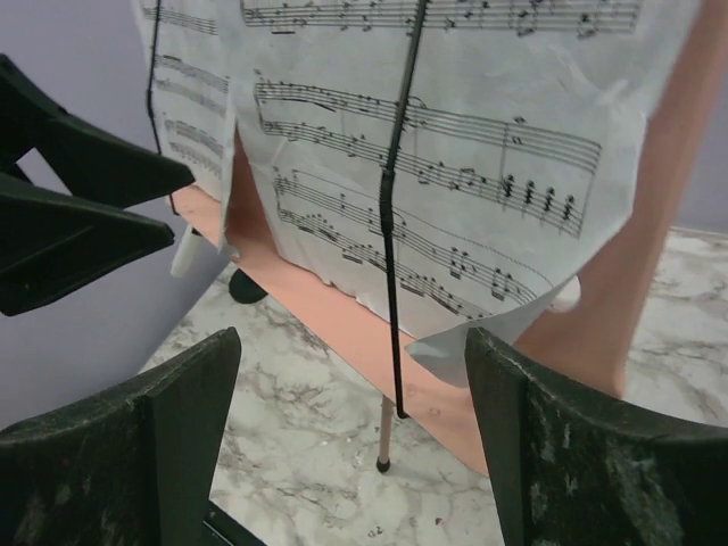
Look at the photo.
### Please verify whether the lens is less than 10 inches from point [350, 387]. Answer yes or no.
No

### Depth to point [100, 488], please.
About 2.8 inches

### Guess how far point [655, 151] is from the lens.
About 3.9 inches

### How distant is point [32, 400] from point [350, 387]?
About 22.4 inches

